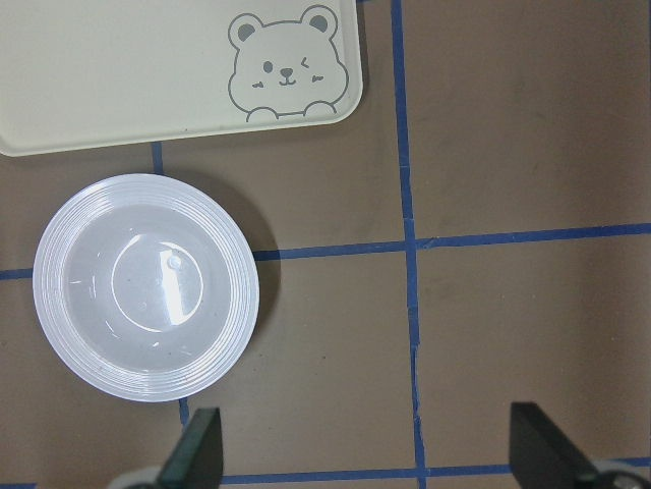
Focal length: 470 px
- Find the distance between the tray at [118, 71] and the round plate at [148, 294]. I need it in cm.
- 22.2 cm.
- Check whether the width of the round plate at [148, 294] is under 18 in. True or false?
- True.
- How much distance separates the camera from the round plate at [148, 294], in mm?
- 484 mm.
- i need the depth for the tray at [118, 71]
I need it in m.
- 0.461 m.
